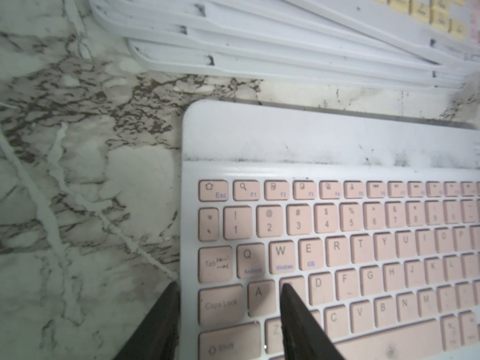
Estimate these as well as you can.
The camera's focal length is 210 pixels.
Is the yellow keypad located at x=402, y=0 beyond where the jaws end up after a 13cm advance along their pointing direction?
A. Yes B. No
B

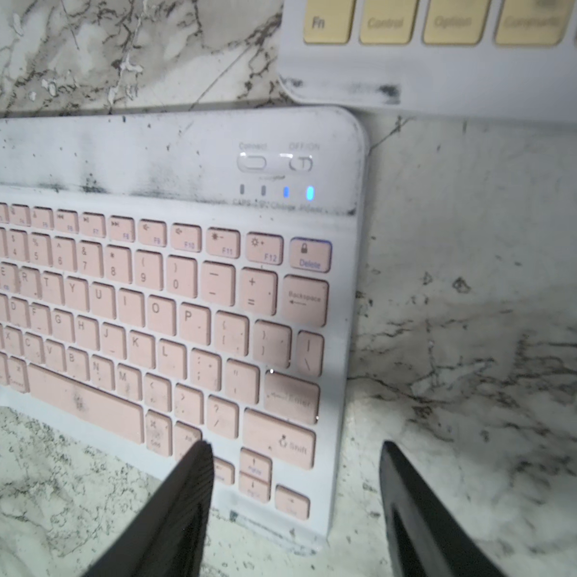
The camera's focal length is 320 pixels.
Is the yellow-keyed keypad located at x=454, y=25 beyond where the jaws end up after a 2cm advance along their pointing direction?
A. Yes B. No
A

